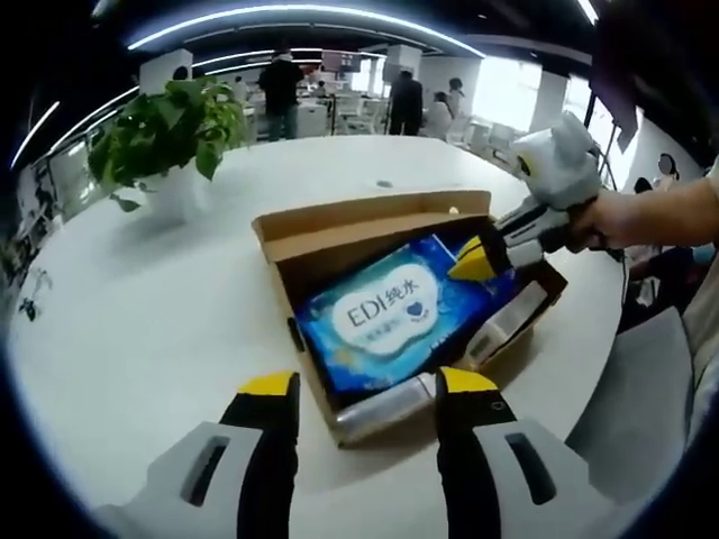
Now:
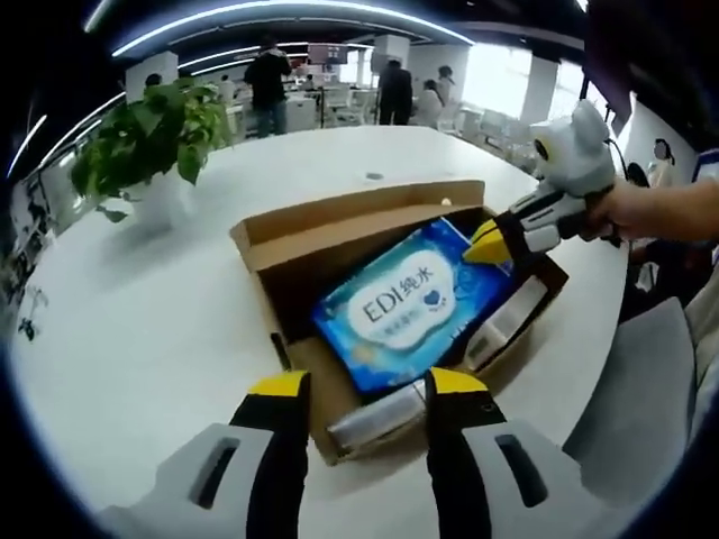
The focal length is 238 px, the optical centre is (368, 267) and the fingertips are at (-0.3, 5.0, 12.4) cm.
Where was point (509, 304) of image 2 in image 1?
[510, 306]
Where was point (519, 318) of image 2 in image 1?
[520, 318]
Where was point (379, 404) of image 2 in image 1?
[382, 396]
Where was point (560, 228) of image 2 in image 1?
[542, 242]
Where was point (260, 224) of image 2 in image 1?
[274, 222]
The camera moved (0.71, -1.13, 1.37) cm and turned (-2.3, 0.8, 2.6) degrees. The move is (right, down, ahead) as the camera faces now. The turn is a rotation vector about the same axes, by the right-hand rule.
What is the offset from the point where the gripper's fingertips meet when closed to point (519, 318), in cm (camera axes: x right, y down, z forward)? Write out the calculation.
Same point in image 1: (520, 318)
Lens distortion: large, but it mostly cancels out here
Corrected for the turn = (520, 318) rotated by (2.3, -0.8, -2.6) degrees = (516, 301)
Disparity in y = 301 − 318 = -17 px
Pixels from centre = 301 − 267 = 34 px
Depth = (focal length × move down − pixels from centre × move ahead) / disparity = (238 × (-1.13) − 34 × 1.37) / (-17) = (-268.94 − 46.58) / (-17) = -315.52 / (-17) = 18.6 cm
Right of the camera ≈ 14.1 cm
Down from the camera ≈ 4.7 cm
Offset = (right, down, depth) − fingertips = (14.1, 4.7, 18.6) − (-0.3, 5.0, 12.4) = (14.4, -0.3, 6.2) cm
Between the fingers? no
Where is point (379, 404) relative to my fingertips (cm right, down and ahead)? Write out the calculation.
Same point in image 1: (382, 396)
Lens distortion: too large to triangulate
Estimated depth ≈ 16.6 cm
Right of the camera ≈ 0.8 cm
Down from the camera ≈ 10.9 cm
Offset = (right, down, depth) − fingertips = (0.8, 10.9, 16.6) − (-0.3, 5.0, 12.4) = (1.1, 5.9, 4.2) cm
Between the fingers? no
